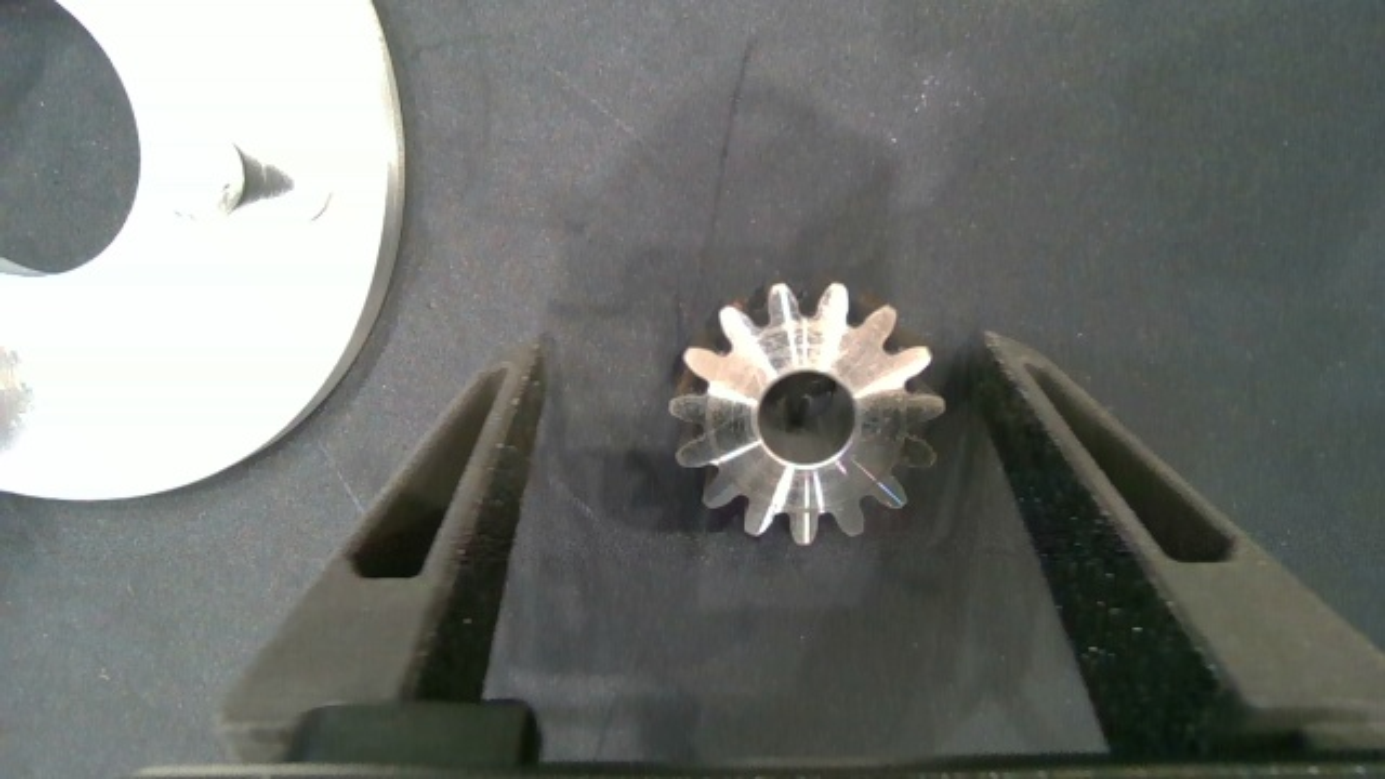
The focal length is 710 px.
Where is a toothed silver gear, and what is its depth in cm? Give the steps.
Location: (806, 466)
Endpoints: (780, 513), (837, 284)
Apparent size = √((837 - 780)² + (513 - 284)²) = 236 px
Physical size ≈ 3.7 cm
Distance from the camera = focal length × physical size / apparent size = 710 × 3.7 / 236 = 11.1 cm
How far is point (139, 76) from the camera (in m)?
0.12
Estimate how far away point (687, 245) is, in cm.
12.6
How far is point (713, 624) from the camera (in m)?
0.14
